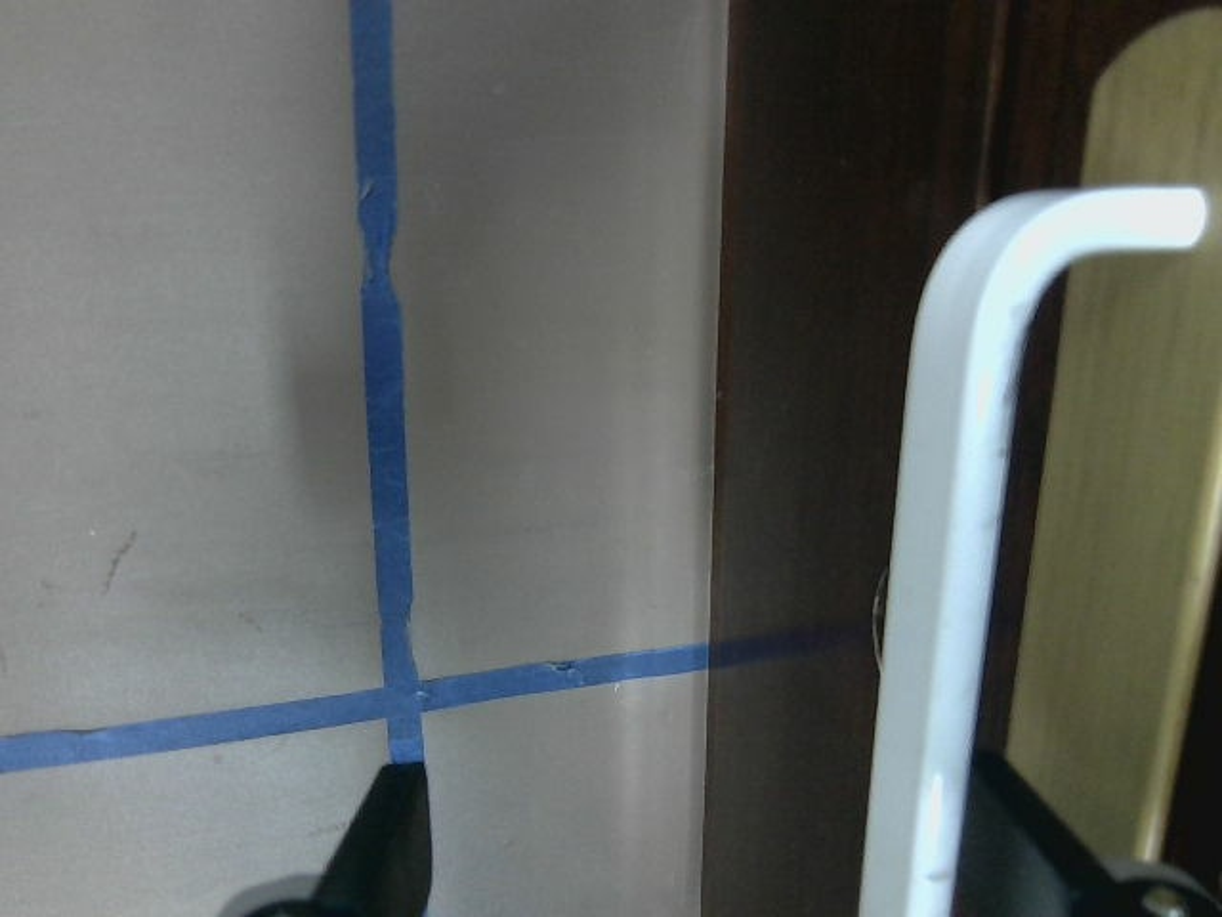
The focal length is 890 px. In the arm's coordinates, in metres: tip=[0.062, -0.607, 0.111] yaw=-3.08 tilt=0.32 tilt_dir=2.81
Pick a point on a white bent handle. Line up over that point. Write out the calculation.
White bent handle: at (999, 262)
Going straight down, the gripper lands at: (545, 567)
Error right in the image ≈ 0.027 m
Error up in the image ≈ 0.091 m
Image right, in the arm's axes = (cos(yaw), sin(yaw)) = (cos(-3.08), sin(-3.08)) = (-0.998, -0.062)
Image up, in the arm's axes = (-sin(yaw), cos(yaw)) = (0.062, -0.998)
Move = error right × image right + error up × image up = 0.027 × (-0.998, -0.062) + 0.091 × (0.062, -0.998) = (-0.021, -0.092) m
Target = tip + move = (0.062, -0.607) + (-0.021, -0.092) = (0.041, -0.699) m
Distance to move = √((-0.021)² + (-0.092)²) = 0.094 m
Lined up to begin with (within 0.02 m)? 0.094 ≥ 0.02, so no
